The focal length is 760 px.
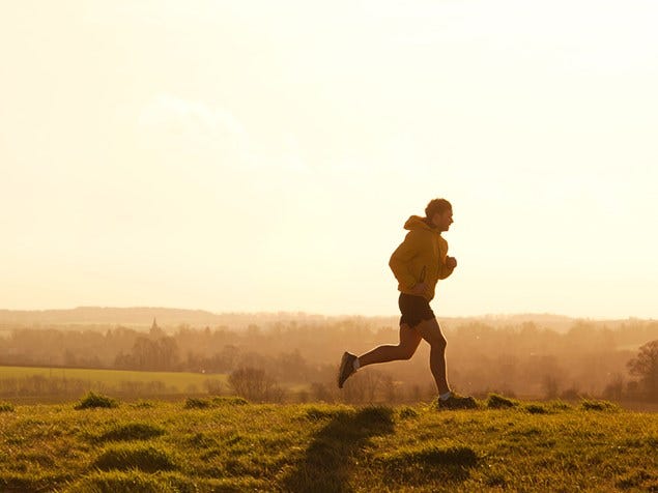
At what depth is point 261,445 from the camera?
818cm

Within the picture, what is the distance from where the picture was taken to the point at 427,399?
1444cm

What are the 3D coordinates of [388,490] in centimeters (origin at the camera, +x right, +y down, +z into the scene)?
(53, 219, 686)

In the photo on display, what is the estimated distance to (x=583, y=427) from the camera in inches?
336

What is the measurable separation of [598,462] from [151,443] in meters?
4.46

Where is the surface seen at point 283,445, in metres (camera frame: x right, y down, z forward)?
(-0.49, 2.14, 8.20)

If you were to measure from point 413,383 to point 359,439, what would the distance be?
1836 inches

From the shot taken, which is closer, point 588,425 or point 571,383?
point 588,425

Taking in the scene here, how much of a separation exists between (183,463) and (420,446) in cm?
240

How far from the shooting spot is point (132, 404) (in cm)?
1292

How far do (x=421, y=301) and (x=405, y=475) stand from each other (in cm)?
439

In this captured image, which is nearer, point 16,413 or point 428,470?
point 428,470

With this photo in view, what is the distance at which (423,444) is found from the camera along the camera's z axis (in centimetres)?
802

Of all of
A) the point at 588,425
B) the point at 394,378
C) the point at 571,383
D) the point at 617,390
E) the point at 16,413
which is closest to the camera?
the point at 588,425

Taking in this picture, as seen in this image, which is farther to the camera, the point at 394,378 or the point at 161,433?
the point at 394,378

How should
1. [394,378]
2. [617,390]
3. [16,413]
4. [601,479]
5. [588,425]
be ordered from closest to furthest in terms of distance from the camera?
[601,479]
[588,425]
[16,413]
[617,390]
[394,378]

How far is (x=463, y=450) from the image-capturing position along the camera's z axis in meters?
7.64

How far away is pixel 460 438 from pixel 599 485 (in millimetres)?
1881

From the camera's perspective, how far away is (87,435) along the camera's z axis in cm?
885

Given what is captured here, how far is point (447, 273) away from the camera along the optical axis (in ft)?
39.0

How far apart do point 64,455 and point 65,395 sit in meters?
61.9

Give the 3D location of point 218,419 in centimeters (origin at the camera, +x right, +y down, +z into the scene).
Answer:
(-142, 223, 980)

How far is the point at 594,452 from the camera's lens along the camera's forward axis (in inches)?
297
